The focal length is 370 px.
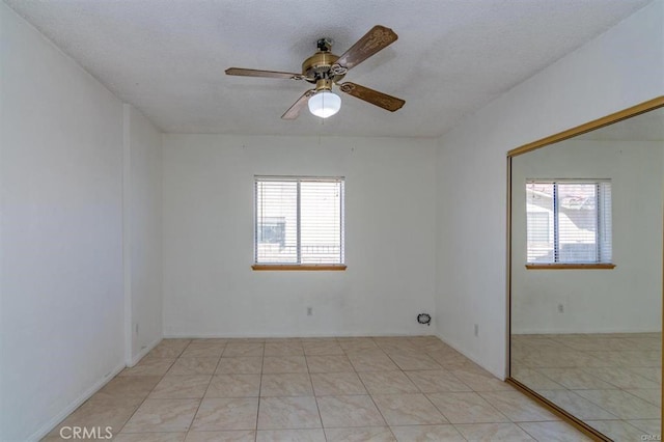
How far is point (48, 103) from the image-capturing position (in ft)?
7.79

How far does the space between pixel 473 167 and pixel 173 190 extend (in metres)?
3.50

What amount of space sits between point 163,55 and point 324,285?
10.0ft

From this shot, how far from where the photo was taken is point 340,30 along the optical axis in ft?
7.02

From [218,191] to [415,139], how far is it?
102 inches

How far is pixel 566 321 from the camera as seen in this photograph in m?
2.63

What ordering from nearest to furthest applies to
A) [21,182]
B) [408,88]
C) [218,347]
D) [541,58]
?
[21,182]
[541,58]
[408,88]
[218,347]

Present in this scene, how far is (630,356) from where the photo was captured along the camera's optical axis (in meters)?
2.15

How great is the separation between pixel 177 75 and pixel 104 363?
245 cm

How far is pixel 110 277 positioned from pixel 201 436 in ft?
5.44

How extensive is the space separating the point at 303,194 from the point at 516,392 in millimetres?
3067

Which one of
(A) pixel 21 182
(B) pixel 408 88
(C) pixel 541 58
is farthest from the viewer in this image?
(B) pixel 408 88

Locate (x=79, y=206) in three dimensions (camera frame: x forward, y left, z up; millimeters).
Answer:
(2727, 1876, 104)

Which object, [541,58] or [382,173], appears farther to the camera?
[382,173]

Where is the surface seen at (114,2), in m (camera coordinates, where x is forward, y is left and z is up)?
(1.92, 1.14, 1.14)

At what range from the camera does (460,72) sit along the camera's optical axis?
2.78m

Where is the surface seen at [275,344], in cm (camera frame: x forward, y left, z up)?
(427, 66, -144)

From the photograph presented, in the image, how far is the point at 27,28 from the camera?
215 centimetres

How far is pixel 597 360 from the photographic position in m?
2.39

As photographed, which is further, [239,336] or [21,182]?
[239,336]

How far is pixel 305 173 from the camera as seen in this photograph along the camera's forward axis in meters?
4.65

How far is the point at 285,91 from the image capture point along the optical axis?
3133mm

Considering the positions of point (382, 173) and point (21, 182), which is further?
point (382, 173)
